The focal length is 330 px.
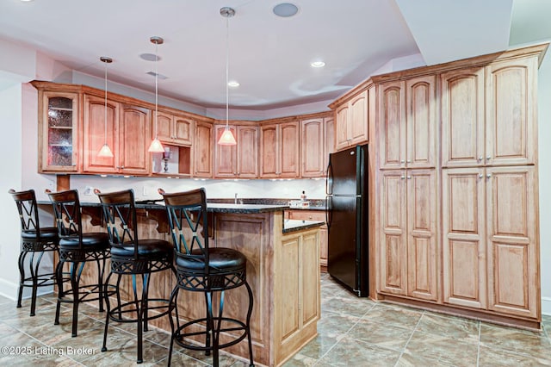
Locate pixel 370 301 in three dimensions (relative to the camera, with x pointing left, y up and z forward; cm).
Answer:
(-105, -129, 361)

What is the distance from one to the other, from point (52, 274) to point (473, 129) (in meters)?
4.50

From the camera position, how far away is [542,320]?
3.13 metres

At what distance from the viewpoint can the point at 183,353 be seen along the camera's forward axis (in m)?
2.41

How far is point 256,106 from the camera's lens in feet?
19.9

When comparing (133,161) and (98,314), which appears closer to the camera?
(98,314)

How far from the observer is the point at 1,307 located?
344 centimetres

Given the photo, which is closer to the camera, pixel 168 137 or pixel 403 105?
pixel 403 105

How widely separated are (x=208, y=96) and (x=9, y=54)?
2624mm

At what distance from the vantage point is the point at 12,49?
3510mm

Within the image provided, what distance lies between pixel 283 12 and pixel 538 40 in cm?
263

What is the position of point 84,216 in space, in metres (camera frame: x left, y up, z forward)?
(2.08, -0.36, 3.57)

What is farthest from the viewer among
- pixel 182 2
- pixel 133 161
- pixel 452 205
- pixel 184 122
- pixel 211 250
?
pixel 184 122

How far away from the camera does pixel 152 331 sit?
9.19 feet

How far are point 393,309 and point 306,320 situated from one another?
1254 millimetres

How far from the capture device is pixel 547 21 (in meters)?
3.07

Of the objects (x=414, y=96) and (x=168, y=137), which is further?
(x=168, y=137)

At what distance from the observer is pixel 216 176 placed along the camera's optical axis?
590cm

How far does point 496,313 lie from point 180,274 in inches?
111

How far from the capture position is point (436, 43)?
2.84m

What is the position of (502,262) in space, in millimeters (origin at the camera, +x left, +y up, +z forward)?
(-2042, -709, 2951)

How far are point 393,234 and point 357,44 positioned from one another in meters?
2.06

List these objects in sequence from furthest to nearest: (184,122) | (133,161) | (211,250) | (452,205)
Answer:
(184,122), (133,161), (452,205), (211,250)
